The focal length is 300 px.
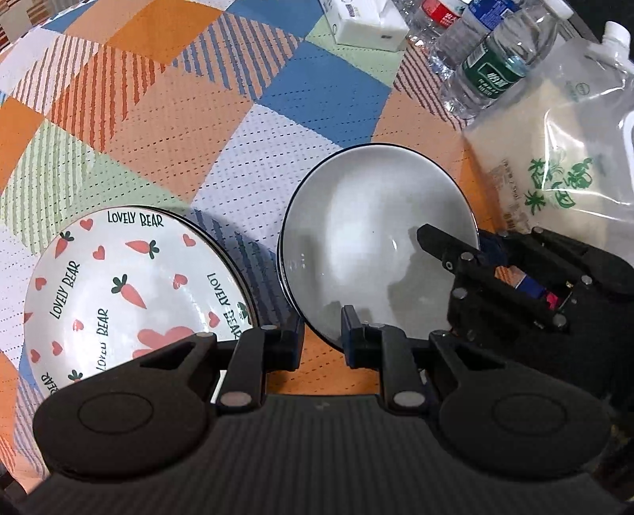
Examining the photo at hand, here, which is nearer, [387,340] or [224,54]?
[387,340]

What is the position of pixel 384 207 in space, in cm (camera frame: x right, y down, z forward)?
(3.8, -2.2, 17.2)

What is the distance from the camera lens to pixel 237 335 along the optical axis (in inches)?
7.63

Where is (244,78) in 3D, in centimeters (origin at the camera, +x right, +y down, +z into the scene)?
(-8.2, -18.0, 27.6)

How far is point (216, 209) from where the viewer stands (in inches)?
9.72

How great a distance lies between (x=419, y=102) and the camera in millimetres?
332

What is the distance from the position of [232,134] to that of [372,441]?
0.28 metres

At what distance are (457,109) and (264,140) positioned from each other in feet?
0.84

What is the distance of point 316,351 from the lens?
0.25m

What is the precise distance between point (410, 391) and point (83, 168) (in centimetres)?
31.8

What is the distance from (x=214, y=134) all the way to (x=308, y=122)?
3.77 inches

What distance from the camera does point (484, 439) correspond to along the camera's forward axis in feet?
0.14

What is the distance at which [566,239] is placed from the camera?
0.452 feet

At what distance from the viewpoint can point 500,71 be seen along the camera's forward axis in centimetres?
24.2

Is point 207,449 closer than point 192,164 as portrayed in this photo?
Yes

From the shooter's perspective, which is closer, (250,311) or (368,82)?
(250,311)

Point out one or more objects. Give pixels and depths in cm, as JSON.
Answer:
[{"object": "white tissue box", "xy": [368, 23], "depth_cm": 28.3}, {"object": "white bowl", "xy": [377, 234], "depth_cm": 17.4}]

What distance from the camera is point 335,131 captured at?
0.29 metres
